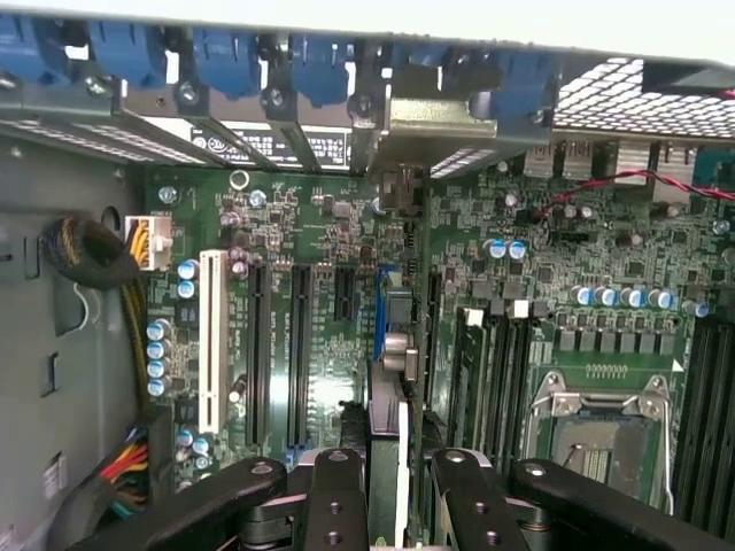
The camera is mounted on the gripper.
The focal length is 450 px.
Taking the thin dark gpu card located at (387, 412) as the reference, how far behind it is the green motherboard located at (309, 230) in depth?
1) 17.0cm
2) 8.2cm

2)

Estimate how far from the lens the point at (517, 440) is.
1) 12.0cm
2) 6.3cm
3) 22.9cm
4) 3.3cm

3)

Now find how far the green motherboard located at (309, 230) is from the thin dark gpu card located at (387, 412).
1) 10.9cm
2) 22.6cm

1)

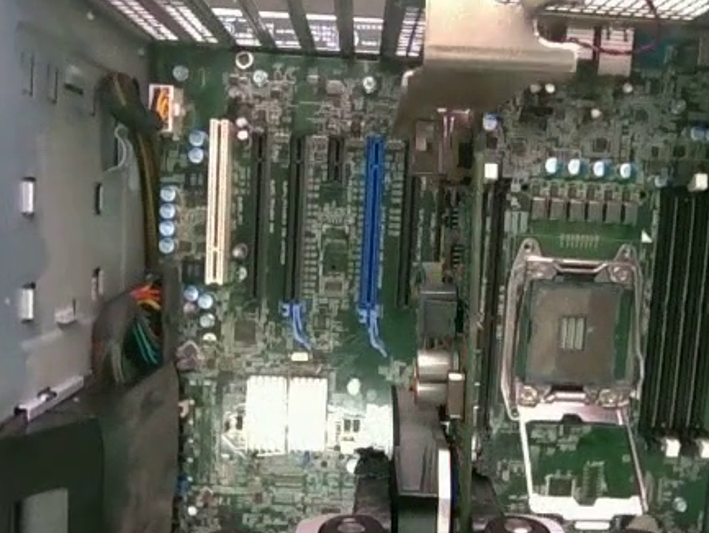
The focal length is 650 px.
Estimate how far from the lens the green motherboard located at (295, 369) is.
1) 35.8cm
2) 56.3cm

1)

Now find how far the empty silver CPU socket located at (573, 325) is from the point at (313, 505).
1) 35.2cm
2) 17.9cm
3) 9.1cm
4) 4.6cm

2)

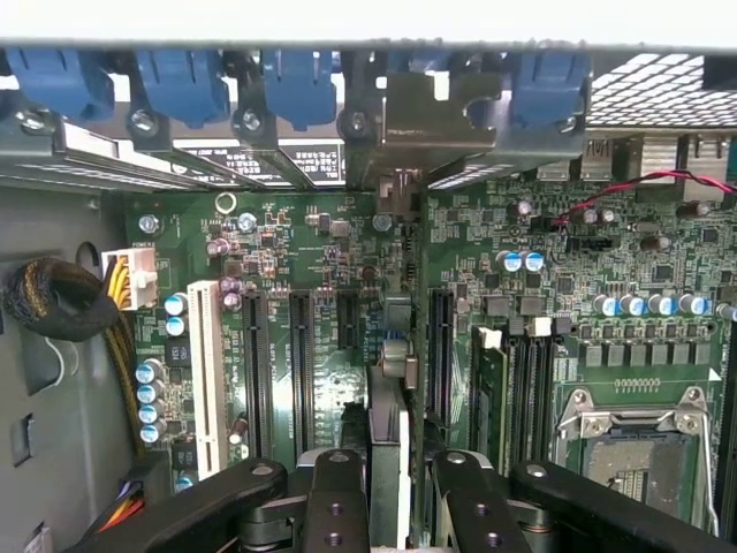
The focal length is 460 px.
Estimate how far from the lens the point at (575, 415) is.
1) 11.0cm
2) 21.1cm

2)

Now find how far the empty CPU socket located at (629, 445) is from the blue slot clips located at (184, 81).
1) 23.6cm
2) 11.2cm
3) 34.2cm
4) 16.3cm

1)

